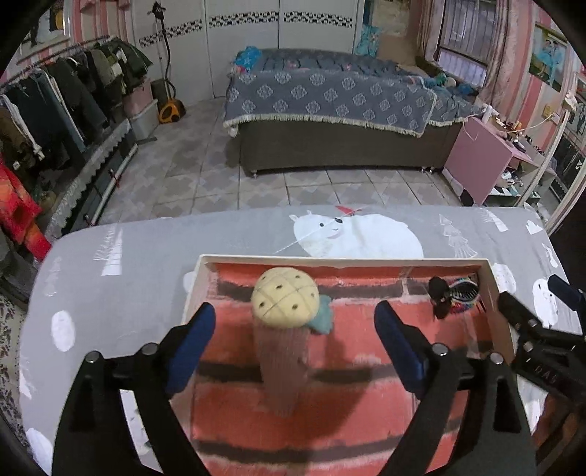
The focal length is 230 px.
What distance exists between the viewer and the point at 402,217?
27.8 cm

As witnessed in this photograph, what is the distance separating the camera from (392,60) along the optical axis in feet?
7.13

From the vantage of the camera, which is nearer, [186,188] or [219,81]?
[186,188]

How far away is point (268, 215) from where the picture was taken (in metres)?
0.27

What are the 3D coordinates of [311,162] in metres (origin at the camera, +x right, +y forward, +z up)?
(0.118, 1.429, 0.516)

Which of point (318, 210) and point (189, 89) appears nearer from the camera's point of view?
point (318, 210)

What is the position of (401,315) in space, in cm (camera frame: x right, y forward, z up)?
(10.9, 19.9, -7.5)

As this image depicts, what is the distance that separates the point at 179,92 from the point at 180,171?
6.024 feet

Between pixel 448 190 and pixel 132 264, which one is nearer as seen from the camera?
pixel 132 264

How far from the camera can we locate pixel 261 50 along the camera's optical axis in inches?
78.77

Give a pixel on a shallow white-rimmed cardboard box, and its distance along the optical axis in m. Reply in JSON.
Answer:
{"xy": [342, 263], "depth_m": 0.207}

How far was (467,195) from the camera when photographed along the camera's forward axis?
136.8 centimetres

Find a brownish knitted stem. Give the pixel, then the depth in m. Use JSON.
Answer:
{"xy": [284, 365], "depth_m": 0.159}

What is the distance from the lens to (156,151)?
1776mm

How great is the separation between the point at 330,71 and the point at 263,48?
1.96 meters

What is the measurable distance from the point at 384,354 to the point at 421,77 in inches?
103.37

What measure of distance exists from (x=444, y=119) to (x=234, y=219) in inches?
66.40

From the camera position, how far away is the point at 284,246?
246mm

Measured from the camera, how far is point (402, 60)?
7.008 feet
